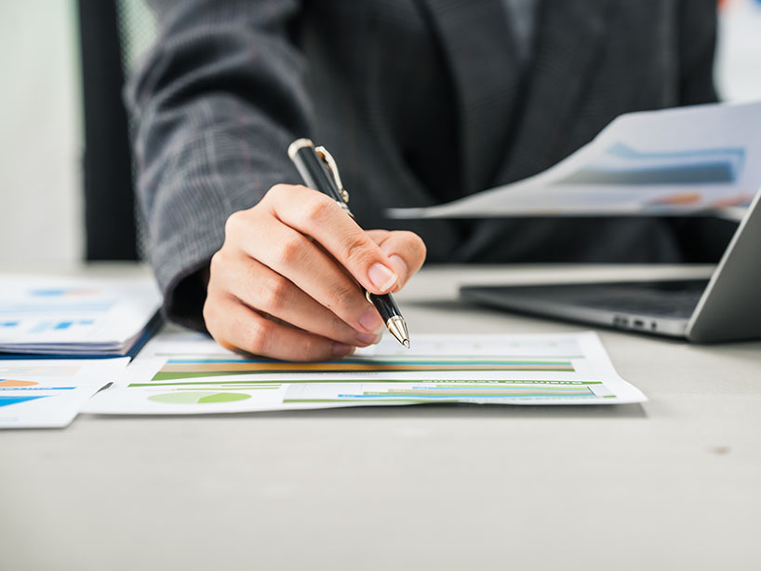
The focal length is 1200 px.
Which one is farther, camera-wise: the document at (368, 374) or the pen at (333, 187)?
the pen
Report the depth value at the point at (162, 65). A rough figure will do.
34 inches
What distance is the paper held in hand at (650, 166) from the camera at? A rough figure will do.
28 inches
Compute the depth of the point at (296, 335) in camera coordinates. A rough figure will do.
25 inches
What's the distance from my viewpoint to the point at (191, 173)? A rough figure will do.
30 inches
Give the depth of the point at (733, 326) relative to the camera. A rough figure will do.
27 inches
